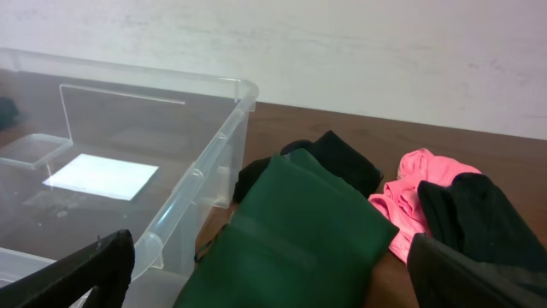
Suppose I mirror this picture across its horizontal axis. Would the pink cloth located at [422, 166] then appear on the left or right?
Right
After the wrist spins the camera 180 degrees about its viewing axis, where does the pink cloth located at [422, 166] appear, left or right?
Left
